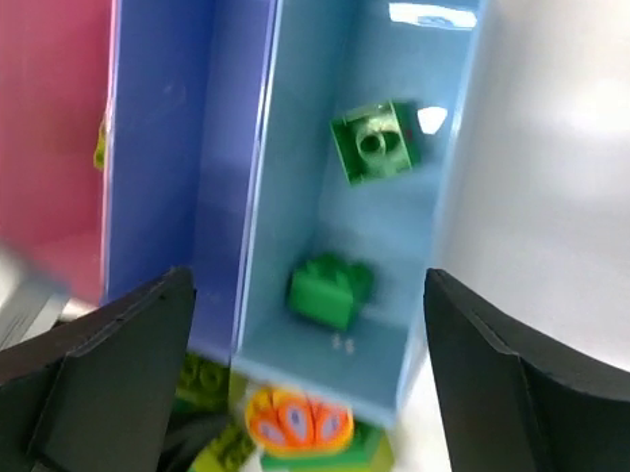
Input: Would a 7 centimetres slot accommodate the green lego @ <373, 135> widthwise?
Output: Yes.
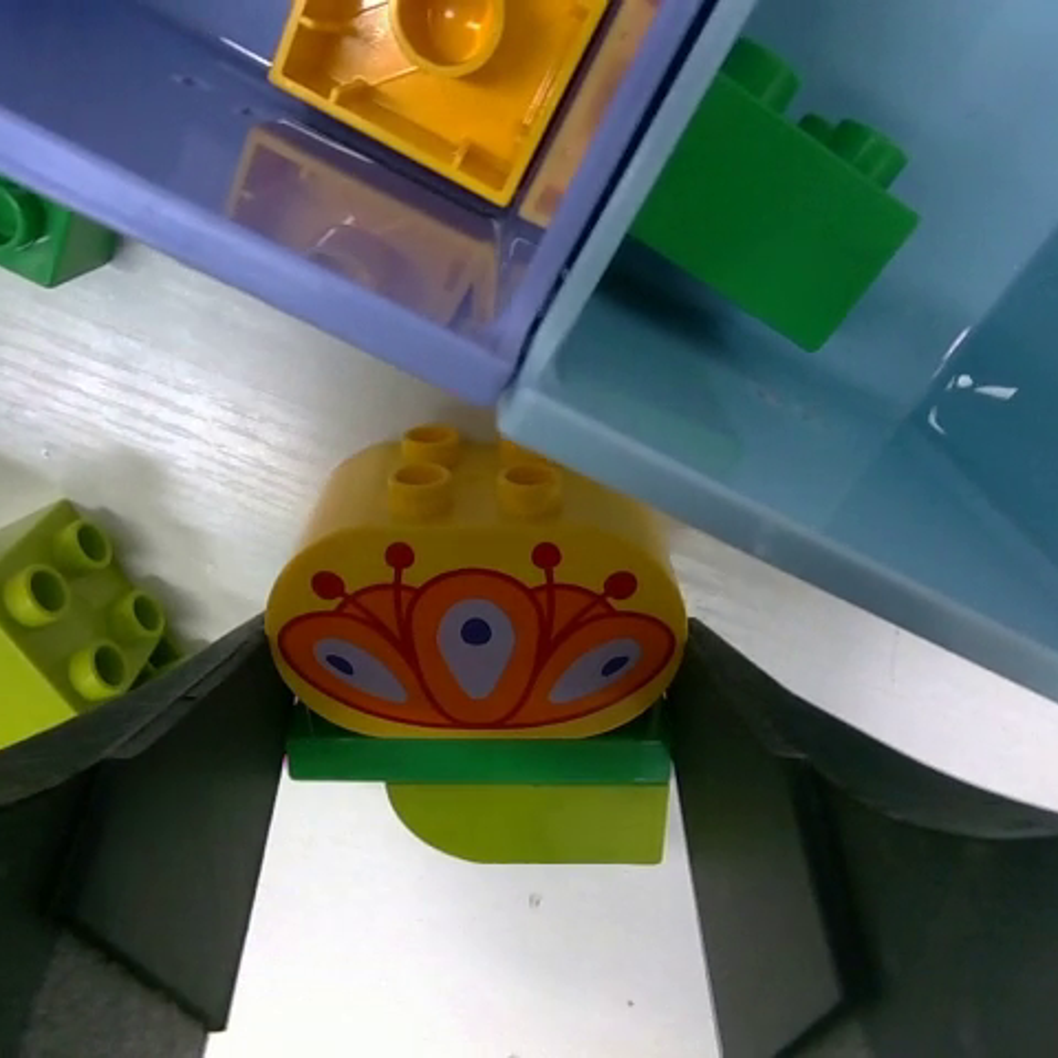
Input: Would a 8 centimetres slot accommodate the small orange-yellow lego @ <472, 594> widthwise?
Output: Yes.
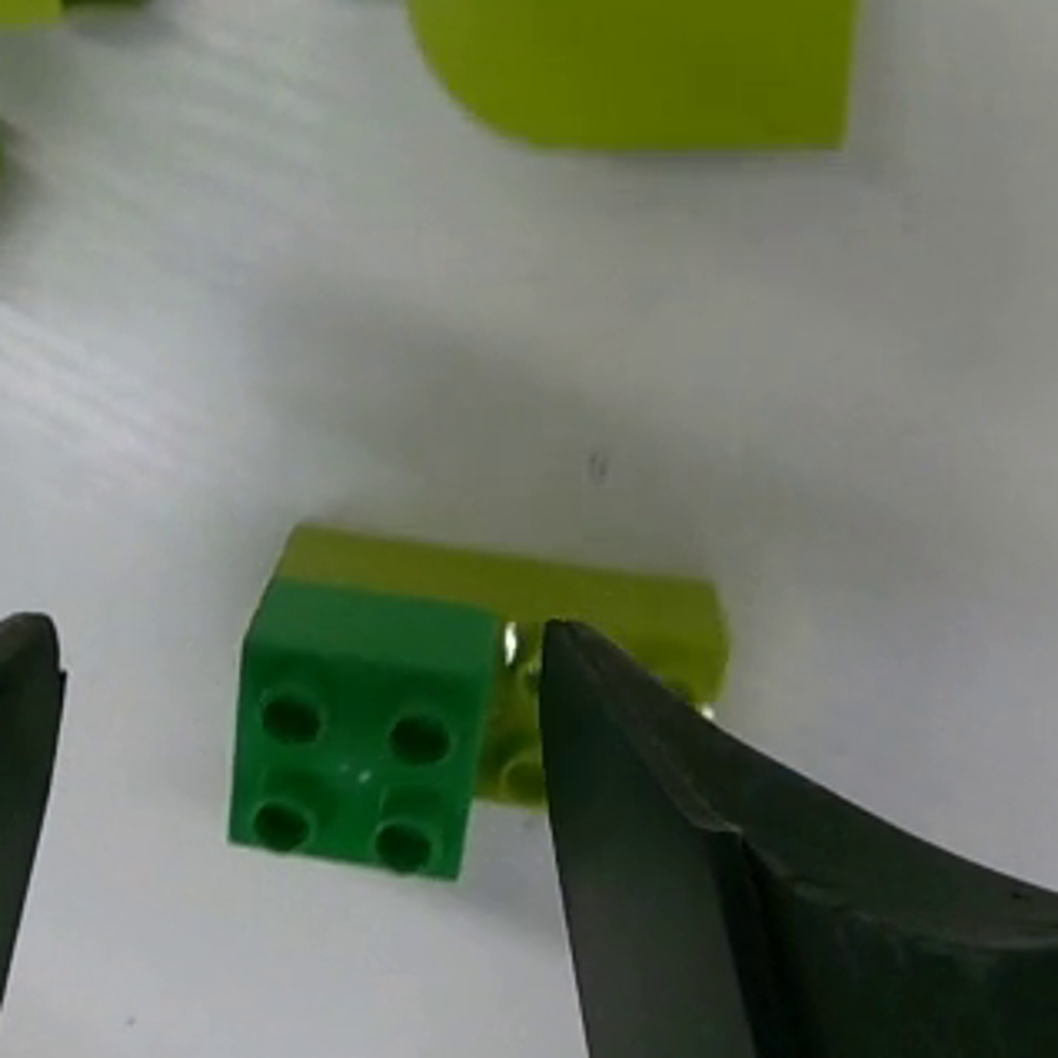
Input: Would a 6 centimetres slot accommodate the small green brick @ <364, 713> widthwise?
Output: Yes.
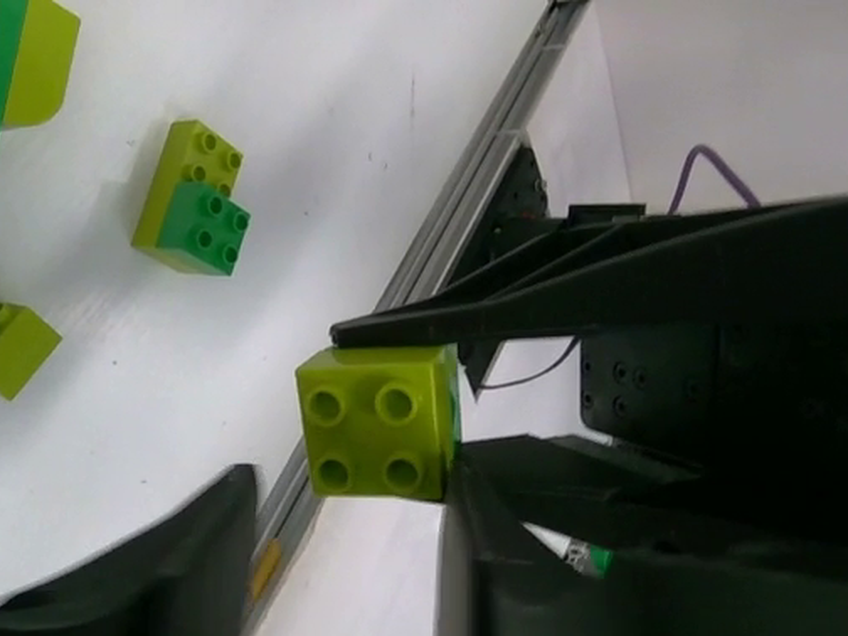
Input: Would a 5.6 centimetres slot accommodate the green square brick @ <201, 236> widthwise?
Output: Yes.
